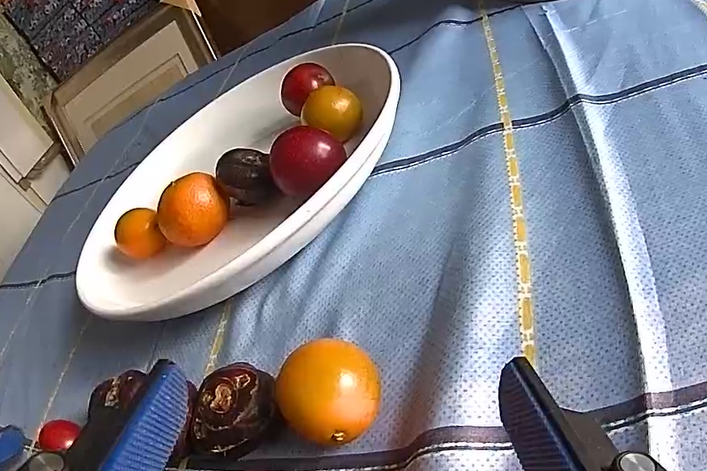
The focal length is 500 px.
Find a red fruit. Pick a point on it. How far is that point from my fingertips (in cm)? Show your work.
Where the fingertips would meet: pixel (349, 372), depth ≈ 12.9 cm
Red fruit: pixel (308, 157), depth ≈ 24.9 cm
Forward = object depth - fingertip depth = 24.9 - 12.9 = 12.0 cm
Right of the fingertips ≈ -2.0 cm
Down from the fingertips ≈ -7.6 cm
Straight-line distance = √(forward² + right² + down²) = √(12.0² + (-2.0)² + (-7.6)²) = 14.3 cm
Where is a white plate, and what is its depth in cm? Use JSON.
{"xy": [267, 241], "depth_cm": 21.5}
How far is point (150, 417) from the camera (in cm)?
9.2
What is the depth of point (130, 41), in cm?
121.5
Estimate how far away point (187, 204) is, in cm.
28.1
